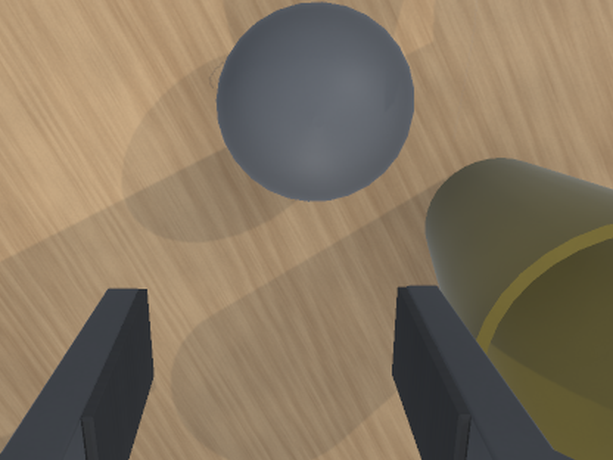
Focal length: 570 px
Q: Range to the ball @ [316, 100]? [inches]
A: I'd say 5.5 inches.
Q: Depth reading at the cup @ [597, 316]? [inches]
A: Its depth is about 7.2 inches.
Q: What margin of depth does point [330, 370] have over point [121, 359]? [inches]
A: Point [330, 370] is farther by 5.3 inches.
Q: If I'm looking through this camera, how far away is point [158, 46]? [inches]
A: Maybe 7.3 inches.
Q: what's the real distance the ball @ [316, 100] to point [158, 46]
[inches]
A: Close to 3.0 inches.
